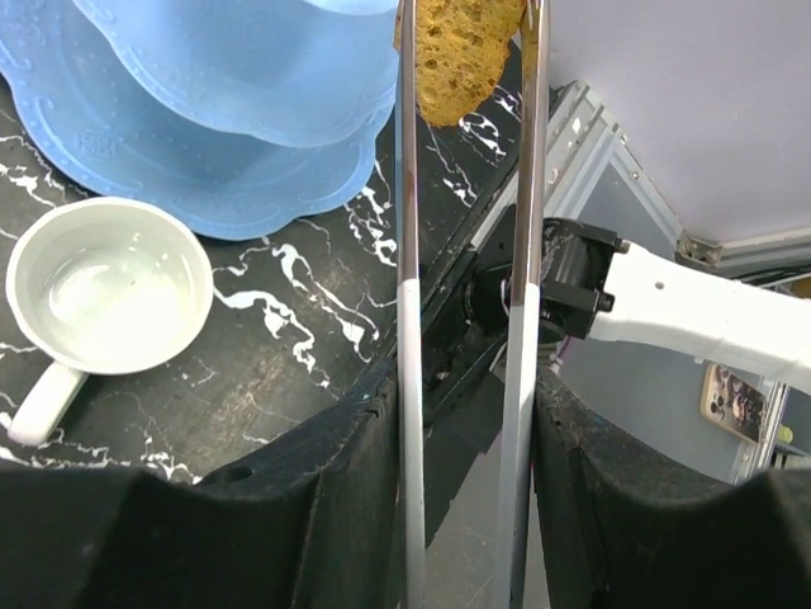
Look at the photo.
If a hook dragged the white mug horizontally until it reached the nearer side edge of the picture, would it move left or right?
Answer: Left.
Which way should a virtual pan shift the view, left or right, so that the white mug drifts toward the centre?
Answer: Left.
